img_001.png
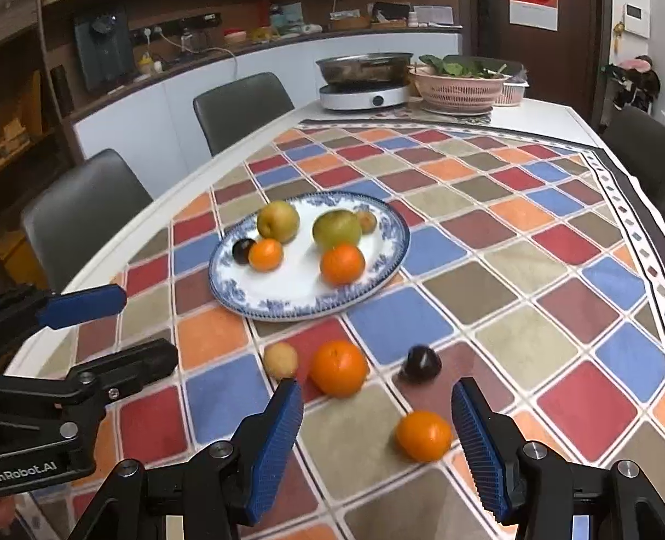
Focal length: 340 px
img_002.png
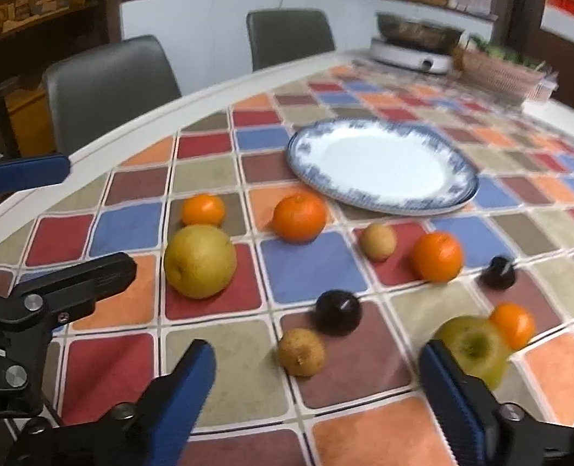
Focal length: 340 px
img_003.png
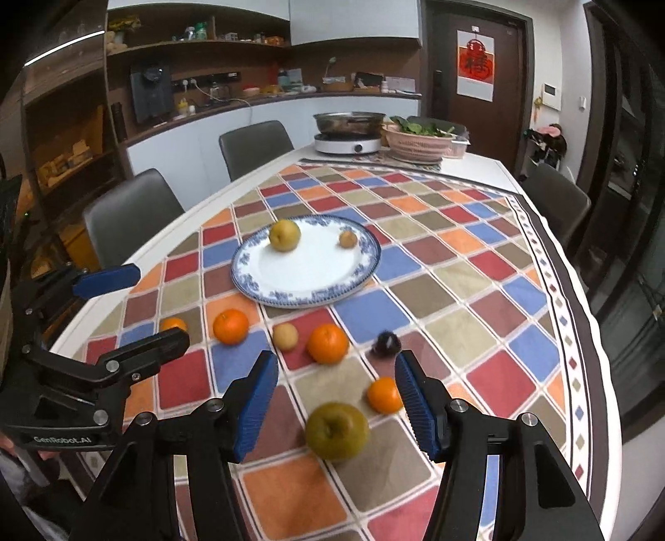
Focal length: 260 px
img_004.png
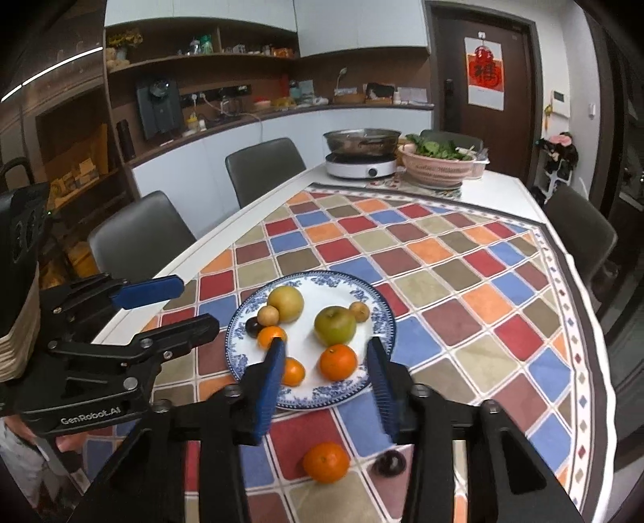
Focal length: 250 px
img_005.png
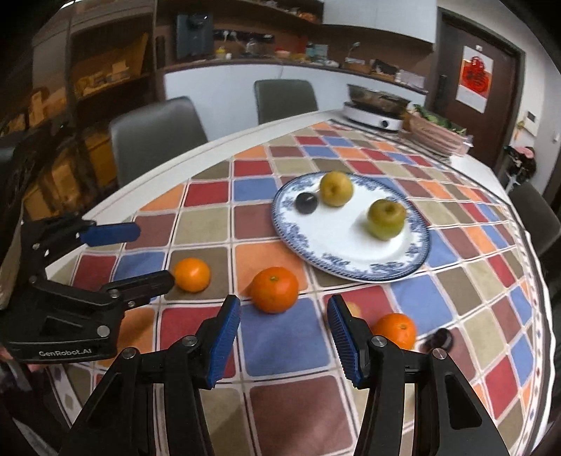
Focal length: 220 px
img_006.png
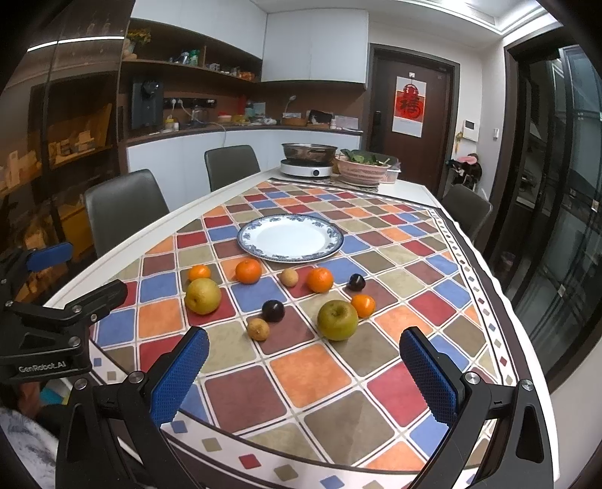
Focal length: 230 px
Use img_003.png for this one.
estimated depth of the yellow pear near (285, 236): 362 mm.
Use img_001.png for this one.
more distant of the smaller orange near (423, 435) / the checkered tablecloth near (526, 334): The checkered tablecloth.
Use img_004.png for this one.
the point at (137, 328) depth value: 340 mm.
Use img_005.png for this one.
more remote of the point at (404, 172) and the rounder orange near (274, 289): The point at (404, 172).
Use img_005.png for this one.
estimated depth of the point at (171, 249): 229 mm.
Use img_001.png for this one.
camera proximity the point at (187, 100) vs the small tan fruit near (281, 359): The small tan fruit near (281, 359).
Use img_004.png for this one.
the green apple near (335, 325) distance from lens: 267 mm.
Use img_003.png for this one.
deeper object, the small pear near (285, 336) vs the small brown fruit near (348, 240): The small brown fruit.
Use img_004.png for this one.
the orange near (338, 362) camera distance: 240 mm.
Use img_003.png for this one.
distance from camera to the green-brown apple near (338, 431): 160 mm.
